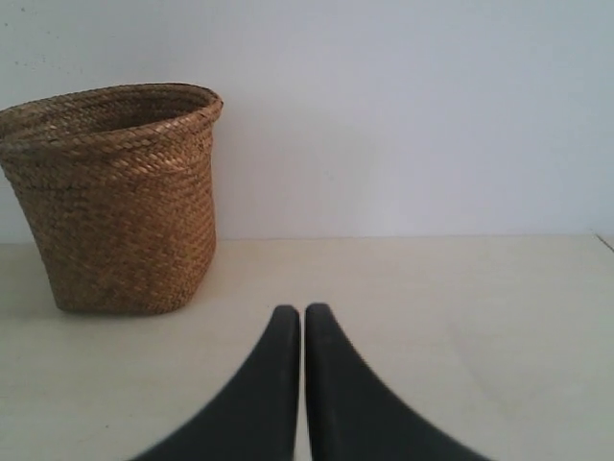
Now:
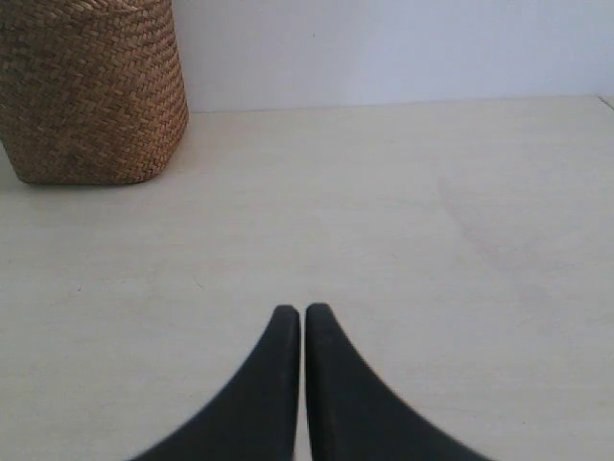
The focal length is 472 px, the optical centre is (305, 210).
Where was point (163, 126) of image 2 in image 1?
[194, 261]
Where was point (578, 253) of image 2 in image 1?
[583, 407]
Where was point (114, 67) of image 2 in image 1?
[159, 216]
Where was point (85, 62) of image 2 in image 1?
[135, 213]
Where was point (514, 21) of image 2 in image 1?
[512, 171]
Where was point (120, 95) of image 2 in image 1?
[161, 238]
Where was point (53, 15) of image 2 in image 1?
[114, 178]
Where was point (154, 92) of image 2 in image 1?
[190, 233]
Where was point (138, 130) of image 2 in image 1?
[172, 266]
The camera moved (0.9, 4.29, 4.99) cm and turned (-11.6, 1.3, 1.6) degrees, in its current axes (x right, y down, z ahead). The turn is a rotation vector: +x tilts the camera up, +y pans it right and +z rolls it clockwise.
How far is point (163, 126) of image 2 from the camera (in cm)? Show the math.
Match in image 1: (194, 261)
Lens distortion: small
With the camera's turn undone = (194, 261) rotated by (11.6, -1.3, -1.6) degrees = (183, 168)
Shift in y = 168 - 126 = 42 px
Pixels from centre = 168 - 210 = -42 px
Depth = (focal length * move down - pixels from centre * move ahead) / shift = (472 * 4.29 - (-42) * 4.99) / 42 = (2024.88 - (-209.58)) / 42 = 2234.46 / 42 = 53.2 cm
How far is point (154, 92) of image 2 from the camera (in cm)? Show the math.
Match in image 1: (190, 233)
Lens distortion: small
With the camera's turn undone = (190, 233) rotated by (11.6, -1.3, -1.6) degrees = (177, 140)
Shift in y = 140 - 92 = 48 px
Pixels from centre = 140 - 210 = -70 px
Depth = (focal length * move down - pixels from centre * move ahead) / shift = (472 * 4.29 - (-70) * 4.99) / 48 = (2024.88 - (-349.3)) / 48 = 2374.18 / 48 = 49.5 cm
